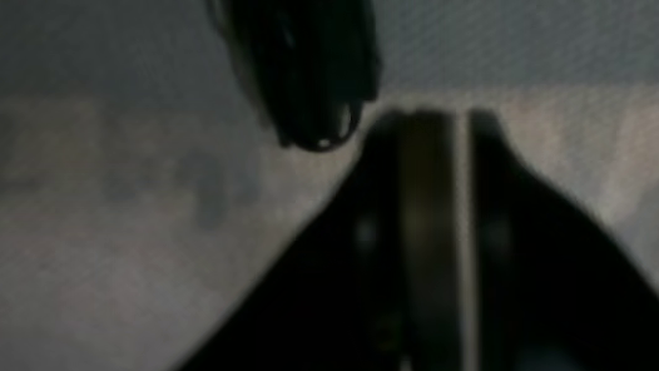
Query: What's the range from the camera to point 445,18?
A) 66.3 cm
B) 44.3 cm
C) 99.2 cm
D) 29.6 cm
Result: A)
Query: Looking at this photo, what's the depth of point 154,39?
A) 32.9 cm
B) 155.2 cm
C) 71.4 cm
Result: C)
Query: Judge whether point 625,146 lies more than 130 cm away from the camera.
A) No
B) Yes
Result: A)
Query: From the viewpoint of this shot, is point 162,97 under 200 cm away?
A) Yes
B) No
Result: A)
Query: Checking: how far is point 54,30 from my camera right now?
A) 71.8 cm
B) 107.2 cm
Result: A)
